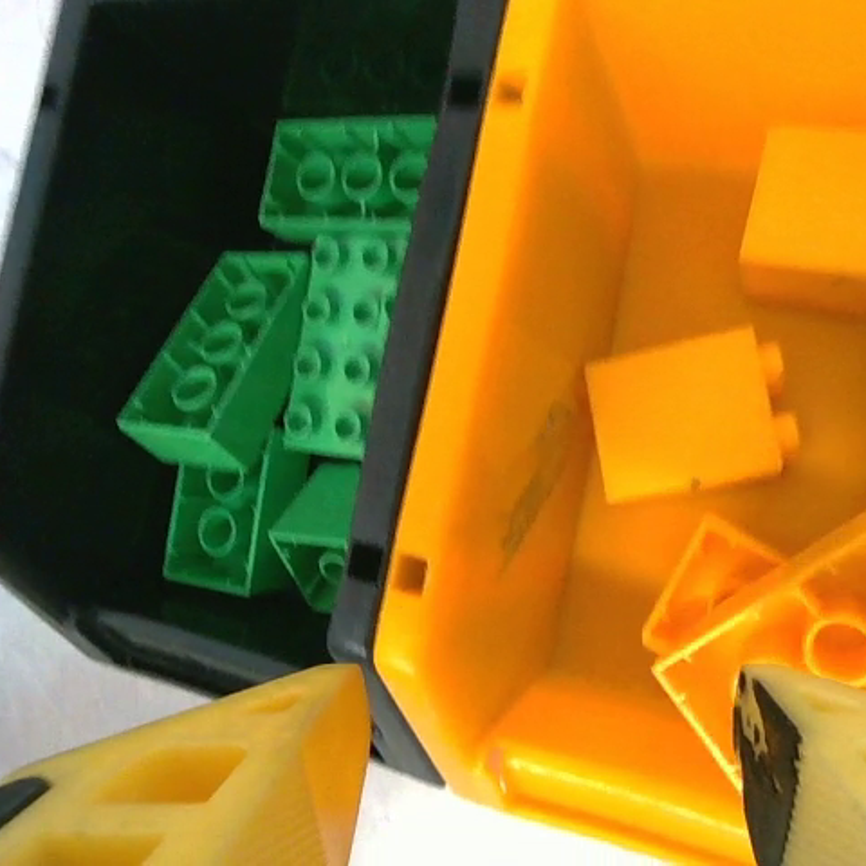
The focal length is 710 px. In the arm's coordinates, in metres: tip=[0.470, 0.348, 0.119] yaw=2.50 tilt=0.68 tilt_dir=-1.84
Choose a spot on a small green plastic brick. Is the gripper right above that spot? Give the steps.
Small green plastic brick: pixel (204, 406)
Where the gripper would land: (653, 629)
Offset right in the picture ≈ -0.112 m
Offset up in the picture ≈ 0.060 m
Picture right, in the arm's axes = (cos(yaw), sin(yaw)) = (cos(2.50), sin(2.50)) = (-0.801, 0.598)
Picture up, in the arm's axes = (-sin(yaw), cos(yaw)) = (-0.598, -0.801)
Move = offset right * picture right + offset up * picture up = -0.112 * (-0.801, 0.598) + 0.060 * (-0.598, -0.801) = (0.054, -0.115) m
Goal = tip + move = (0.470, 0.348) + (0.054, -0.115) = (0.524, 0.233) m
Length of the move = sqrt(0.054^2 + (-0.115)^2) = 0.127 m
Lined up (within 0.02 m)? 0.127 >= 0.02, so no
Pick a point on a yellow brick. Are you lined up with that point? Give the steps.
Yellow brick: pixel (841, 235)
Where the gripper would land: (653, 629)
Offset right in the picture ≈ 0.049 m
Offset up in the picture ≈ 0.085 m
Picture right, in the arm's axes = (cos(yaw), sin(yaw)) = (cos(2.50), sin(2.50)) = (-0.801, 0.598)
Picture up, in the arm's axes = (-sin(yaw), cos(yaw)) = (-0.598, -0.801)
Move = offset right * picture right + offset up * picture up = 0.049 * (-0.801, 0.598) + 0.085 * (-0.598, -0.801) = (-0.090, -0.039) m
Goal = tip + move = (0.470, 0.348) + (-0.090, -0.039) = (0.380, 0.309) m
Length of the move = sqrt((-0.090)^2 + (-0.039)^2) = 0.098 m
Lined up (within 0.02 m)? 0.098 >= 0.02, so no
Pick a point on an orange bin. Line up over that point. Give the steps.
Orange bin: pixel (632, 112)
Where the gripper would land: (653, 629)
Offset right in the picture ≈ 0.005 m (measured in the arm's xy plane; from this camera angle, the point appears left of the landing spot)
Offset up in the picture ≈ 0.122 m
Picture right, in the arm's axes = (cos(yaw), sin(yaw)) = (cos(2.50), sin(2.50)) = (-0.801, 0.598)
Picture up, in the arm's axes = (-sin(yaw), cos(yaw)) = (-0.598, -0.801)
Move = offset right * picture right + offset up * picture up = 0.005 * (-0.801, 0.598) + 0.122 * (-0.598, -0.801) = (-0.077, -0.095) m
Goal = tip + move = (0.470, 0.348) + (-0.077, -0.095) = (0.393, 0.253) m
Length of the move = sqrt((-0.077)^2 + (-0.095)^2) = 0.122 m
Lined up before the move (within 0.02 m)? 0.122 >= 0.02, so no
